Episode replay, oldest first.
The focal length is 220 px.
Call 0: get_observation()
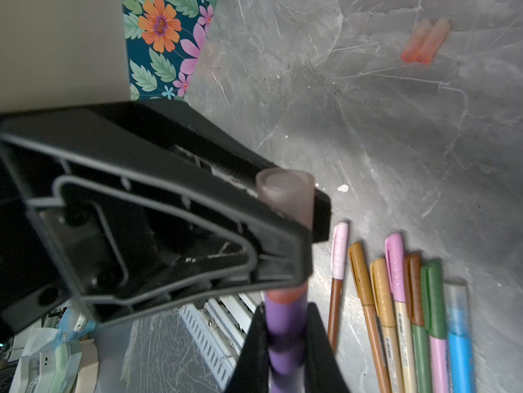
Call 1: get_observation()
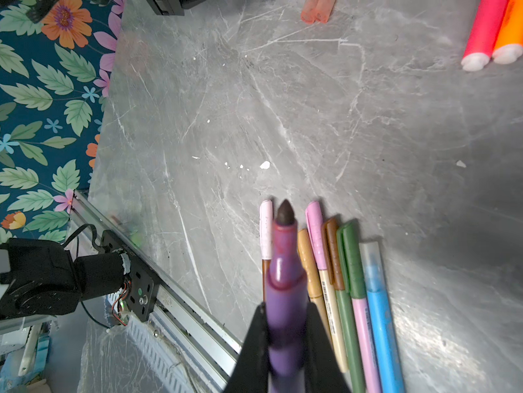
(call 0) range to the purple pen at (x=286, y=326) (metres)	0.071
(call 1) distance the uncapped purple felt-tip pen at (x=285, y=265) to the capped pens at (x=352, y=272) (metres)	0.137
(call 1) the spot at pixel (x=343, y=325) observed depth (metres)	0.185
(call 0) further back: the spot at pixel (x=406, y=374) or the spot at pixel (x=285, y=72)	spot at pixel (x=285, y=72)
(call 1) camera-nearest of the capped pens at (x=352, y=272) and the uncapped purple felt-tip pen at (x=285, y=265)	uncapped purple felt-tip pen
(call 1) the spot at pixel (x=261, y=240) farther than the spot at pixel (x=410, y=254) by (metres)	0.075
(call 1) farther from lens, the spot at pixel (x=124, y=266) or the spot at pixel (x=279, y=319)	spot at pixel (x=124, y=266)
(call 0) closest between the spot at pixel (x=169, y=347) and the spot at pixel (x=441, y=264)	spot at pixel (x=441, y=264)
